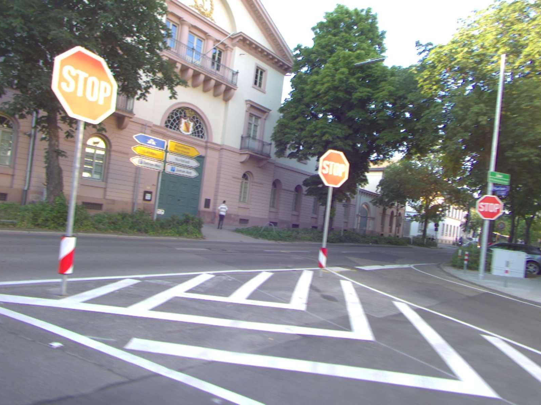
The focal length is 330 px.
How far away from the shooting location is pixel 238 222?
2495cm

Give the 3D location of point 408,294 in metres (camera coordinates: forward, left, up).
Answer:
(7.94, -3.28, -2.12)

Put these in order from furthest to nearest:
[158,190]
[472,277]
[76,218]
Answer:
[158,190]
[472,277]
[76,218]

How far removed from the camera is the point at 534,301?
9528mm

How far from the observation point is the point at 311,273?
30.2 ft

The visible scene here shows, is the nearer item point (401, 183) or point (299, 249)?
point (299, 249)

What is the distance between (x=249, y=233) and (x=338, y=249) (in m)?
5.41

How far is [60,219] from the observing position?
11442 millimetres

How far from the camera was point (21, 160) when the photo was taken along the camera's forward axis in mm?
15590

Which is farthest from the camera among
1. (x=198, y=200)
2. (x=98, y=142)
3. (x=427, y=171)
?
(x=427, y=171)

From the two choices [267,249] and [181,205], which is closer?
[267,249]

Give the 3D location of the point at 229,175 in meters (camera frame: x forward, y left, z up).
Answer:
(24.19, 2.95, 1.89)

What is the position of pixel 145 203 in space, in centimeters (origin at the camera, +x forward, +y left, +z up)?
(2003, 757, -5)

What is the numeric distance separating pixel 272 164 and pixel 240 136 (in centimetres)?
395

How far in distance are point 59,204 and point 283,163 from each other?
19.9 m

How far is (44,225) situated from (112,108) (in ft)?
27.8

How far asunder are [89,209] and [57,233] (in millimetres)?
3707

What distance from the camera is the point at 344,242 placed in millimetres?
25150

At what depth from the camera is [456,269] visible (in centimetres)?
1589

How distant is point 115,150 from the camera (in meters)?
18.1

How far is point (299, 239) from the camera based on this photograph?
22.0 metres

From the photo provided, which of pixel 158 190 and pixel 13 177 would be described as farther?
pixel 158 190

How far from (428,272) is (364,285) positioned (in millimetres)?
6989
